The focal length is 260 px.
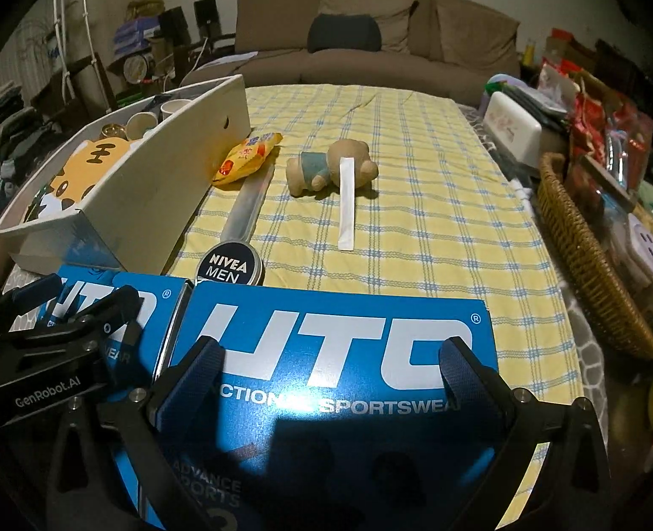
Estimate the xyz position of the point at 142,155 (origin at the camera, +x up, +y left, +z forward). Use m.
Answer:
(0.088, 0.148, 0.158)

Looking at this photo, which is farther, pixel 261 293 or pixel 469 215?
pixel 469 215

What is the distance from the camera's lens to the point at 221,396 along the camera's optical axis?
0.102m

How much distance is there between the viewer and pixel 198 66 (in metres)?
0.985

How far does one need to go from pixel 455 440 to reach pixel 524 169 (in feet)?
1.338

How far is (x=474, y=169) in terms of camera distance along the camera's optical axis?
0.311m

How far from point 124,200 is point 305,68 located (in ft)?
3.507

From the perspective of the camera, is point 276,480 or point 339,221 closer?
point 276,480

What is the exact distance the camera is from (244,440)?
88 millimetres

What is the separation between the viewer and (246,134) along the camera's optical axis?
0.353m

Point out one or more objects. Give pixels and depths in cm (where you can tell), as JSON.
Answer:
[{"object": "yellow checked cloth", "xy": [416, 203], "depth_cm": 26.7}, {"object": "small plush bear", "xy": [331, 167], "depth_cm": 24.8}, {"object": "wicker basket", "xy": [586, 262]}, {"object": "white paper strip", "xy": [346, 203], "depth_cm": 23.3}, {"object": "orange snack packet", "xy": [249, 154], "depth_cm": 27.4}, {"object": "Nivea tin", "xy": [230, 264], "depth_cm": 19.6}]

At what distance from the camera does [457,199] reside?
10.70 inches

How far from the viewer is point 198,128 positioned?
23.0cm

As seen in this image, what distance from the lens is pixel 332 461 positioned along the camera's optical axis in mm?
83

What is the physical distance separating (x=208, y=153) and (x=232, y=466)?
299 mm

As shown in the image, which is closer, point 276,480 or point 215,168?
point 276,480

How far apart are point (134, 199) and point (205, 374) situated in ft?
0.511

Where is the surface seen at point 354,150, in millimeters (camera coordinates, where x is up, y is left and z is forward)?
(115, -28, 244)
